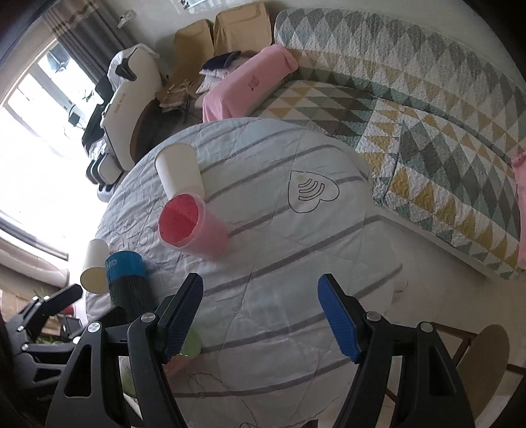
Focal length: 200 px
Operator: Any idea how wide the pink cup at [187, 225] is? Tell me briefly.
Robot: The pink cup at [187, 225] has a width of 5.2cm.
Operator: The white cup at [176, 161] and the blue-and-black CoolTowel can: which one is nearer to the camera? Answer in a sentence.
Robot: Of the white cup at [176, 161] and the blue-and-black CoolTowel can, nearest the camera position is the blue-and-black CoolTowel can.
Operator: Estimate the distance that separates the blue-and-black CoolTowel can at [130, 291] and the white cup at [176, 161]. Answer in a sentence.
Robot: The straight-line distance between the blue-and-black CoolTowel can at [130, 291] and the white cup at [176, 161] is 18.9cm.
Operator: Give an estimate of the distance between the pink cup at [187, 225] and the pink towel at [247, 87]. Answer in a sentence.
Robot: The distance from the pink cup at [187, 225] to the pink towel at [247, 87] is 79.9cm.
